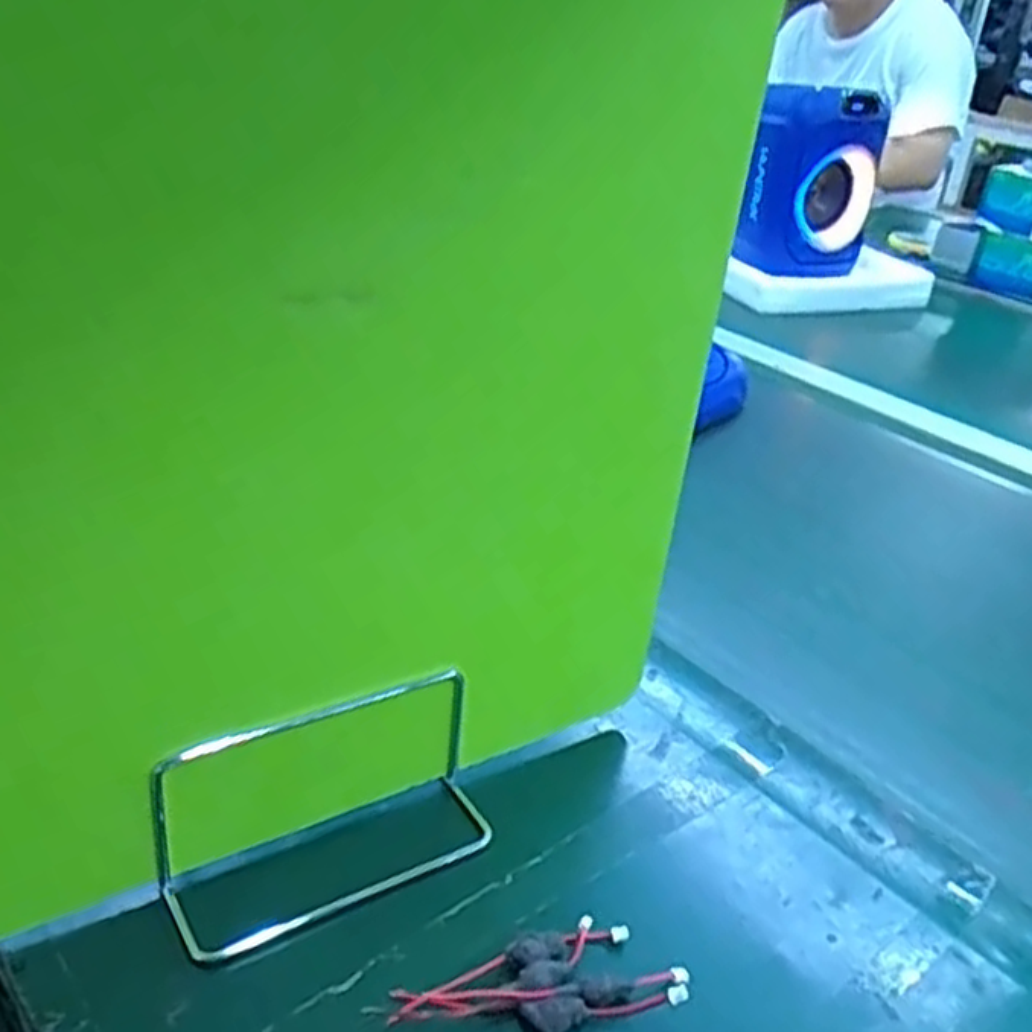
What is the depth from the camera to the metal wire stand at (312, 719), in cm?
44.4
